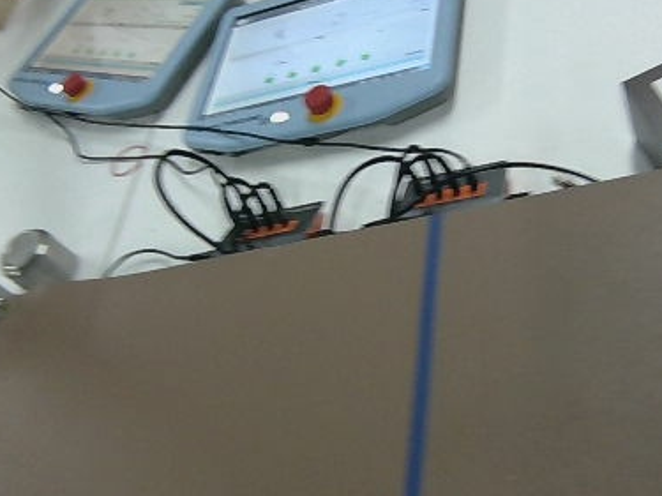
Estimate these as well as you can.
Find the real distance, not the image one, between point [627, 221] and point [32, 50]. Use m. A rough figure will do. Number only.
0.88

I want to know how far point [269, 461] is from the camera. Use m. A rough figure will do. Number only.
0.50

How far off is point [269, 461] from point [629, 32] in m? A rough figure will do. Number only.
0.49

